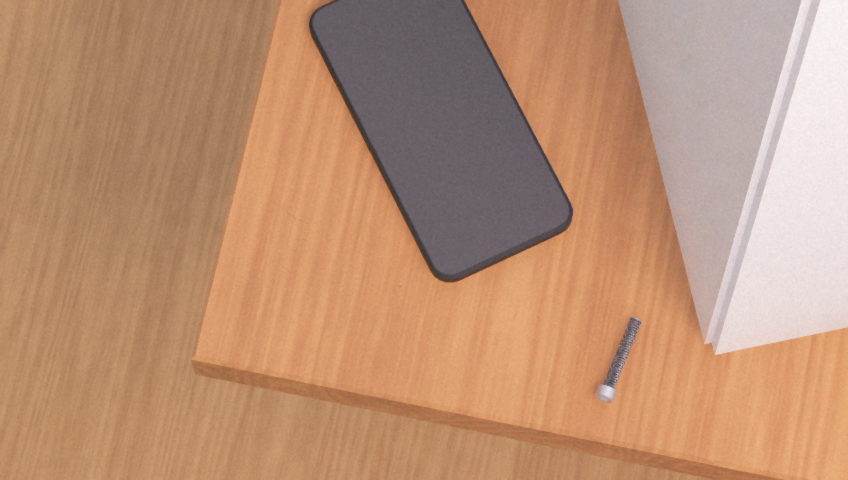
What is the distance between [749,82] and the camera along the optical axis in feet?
3.782

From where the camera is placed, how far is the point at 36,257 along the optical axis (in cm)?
215.7

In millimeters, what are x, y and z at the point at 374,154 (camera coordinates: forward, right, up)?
(1436, -23, 40)

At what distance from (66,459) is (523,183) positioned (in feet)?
2.504

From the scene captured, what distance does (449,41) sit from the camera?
57.20 inches

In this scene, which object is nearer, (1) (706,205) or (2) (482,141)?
(1) (706,205)

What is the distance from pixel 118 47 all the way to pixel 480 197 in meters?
0.825

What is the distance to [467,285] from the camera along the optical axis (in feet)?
4.670

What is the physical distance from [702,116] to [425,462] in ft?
2.821

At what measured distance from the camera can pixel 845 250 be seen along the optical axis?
4.245ft

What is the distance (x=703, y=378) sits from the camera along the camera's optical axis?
140.9 centimetres

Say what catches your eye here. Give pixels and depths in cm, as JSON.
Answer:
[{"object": "phone", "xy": [442, 130], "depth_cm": 143.9}]

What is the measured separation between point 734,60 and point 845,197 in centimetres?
8.5

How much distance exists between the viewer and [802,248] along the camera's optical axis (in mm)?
1277

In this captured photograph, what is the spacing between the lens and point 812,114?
111.6 centimetres

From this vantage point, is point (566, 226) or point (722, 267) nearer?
point (722, 267)

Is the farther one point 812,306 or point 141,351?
point 141,351

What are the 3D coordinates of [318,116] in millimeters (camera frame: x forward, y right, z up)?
(1450, -50, 59)
